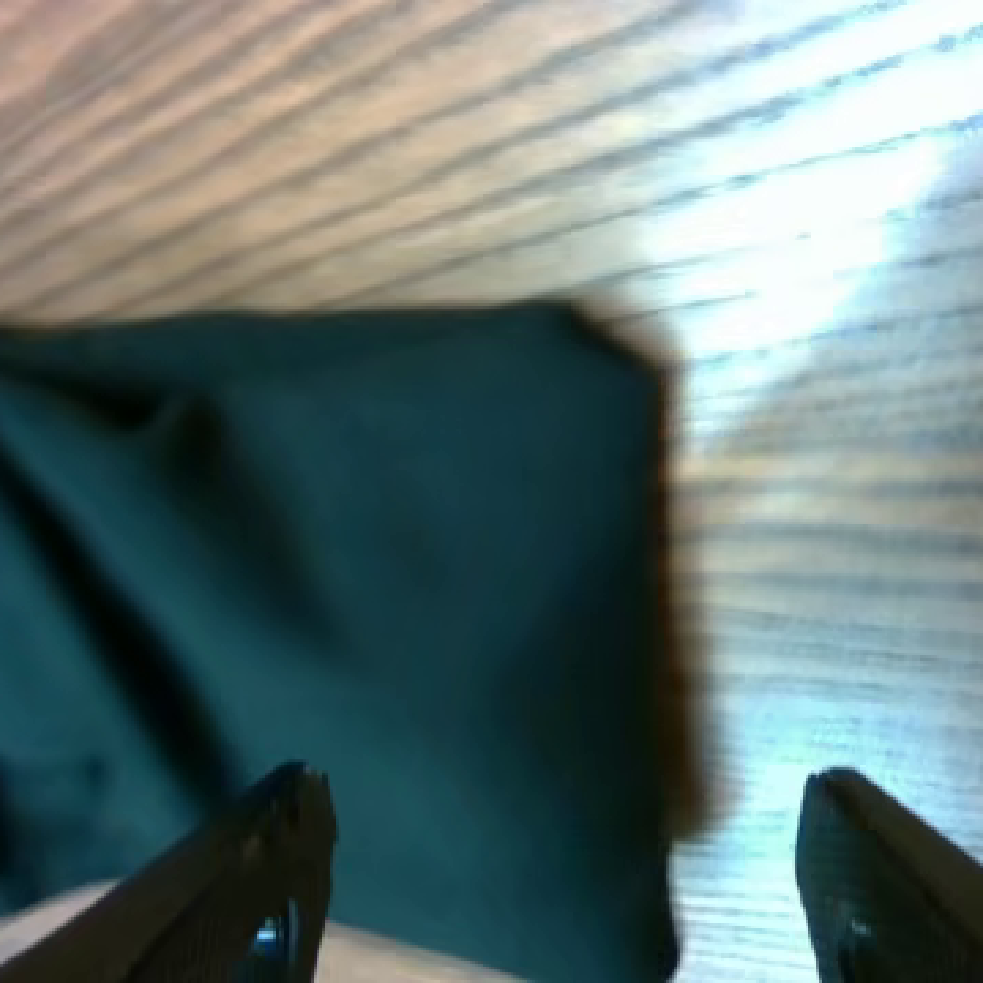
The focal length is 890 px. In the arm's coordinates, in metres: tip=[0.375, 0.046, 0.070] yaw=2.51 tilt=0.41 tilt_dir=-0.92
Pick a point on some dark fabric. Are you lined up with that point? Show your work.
Dark fabric: at (124, 561)
Spot straight below the gripper: (727, 560)
Gap right in the picture ≈ -0.105 m
Gap up in the picture ≈ -0.002 m
Picture right, in the arm's axes = (cos(yaw), sin(yaw)) = (cos(2.51), sin(2.51)) = (-0.807, 0.590)
Picture up, in the arm's axes = (-sin(yaw), cos(yaw)) = (-0.590, -0.807)
Move = gap right × picture right + gap up × picture up = -0.105 × (-0.807, 0.590) + (-0.002) × (-0.590, -0.807) = (0.086, -0.060) m
New position = tip + move = (0.375, 0.046) + (0.086, -0.060) = (0.461, -0.014) m
Distance to move = √(0.086² + (-0.060)²) = 0.105 m
Lined up (within 0.02 m)? 0.105 ≥ 0.02, so no
